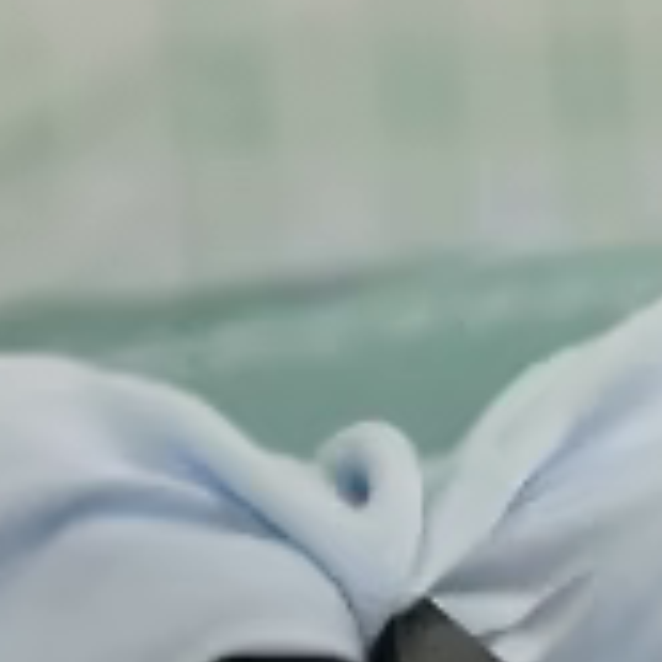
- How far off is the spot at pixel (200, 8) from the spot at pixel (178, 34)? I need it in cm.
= 1.3
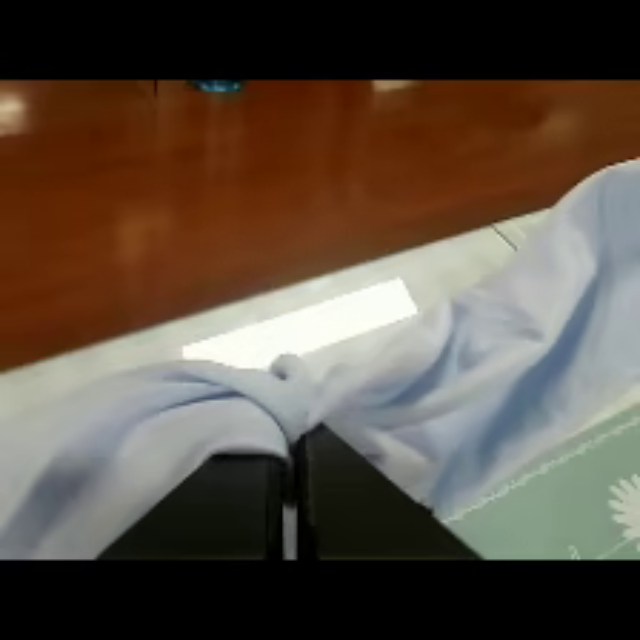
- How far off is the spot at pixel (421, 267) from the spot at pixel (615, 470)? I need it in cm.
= 39.5
